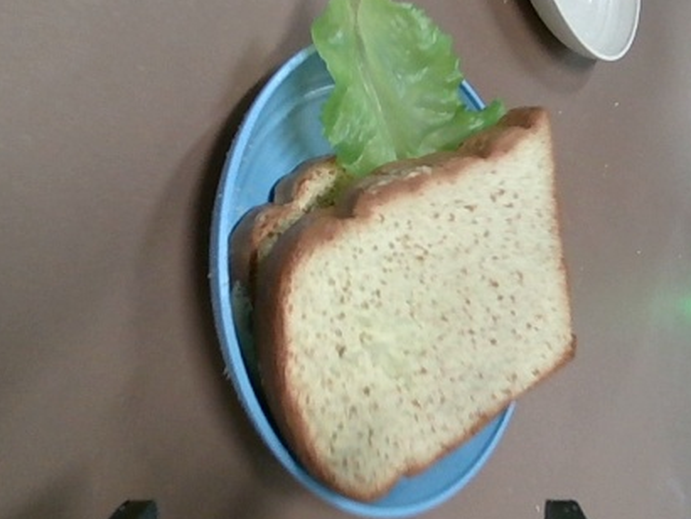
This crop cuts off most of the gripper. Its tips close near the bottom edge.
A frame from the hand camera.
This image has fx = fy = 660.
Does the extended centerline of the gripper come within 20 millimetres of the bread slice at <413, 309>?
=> No.
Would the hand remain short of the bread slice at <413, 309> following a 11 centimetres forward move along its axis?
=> No.
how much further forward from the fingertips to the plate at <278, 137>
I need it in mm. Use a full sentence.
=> The fingertips would draw even with the plate at <278, 137> after a forward move of 98 millimetres.
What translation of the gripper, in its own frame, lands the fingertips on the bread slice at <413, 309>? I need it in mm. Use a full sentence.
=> Go 17 millimetres to the right, 40 millimetres up and 80 millimetres forward.
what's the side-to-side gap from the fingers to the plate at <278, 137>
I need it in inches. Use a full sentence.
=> Laterally, the plate at <278, 137> lies away from the gripper tips by 1.4 inches to the left.
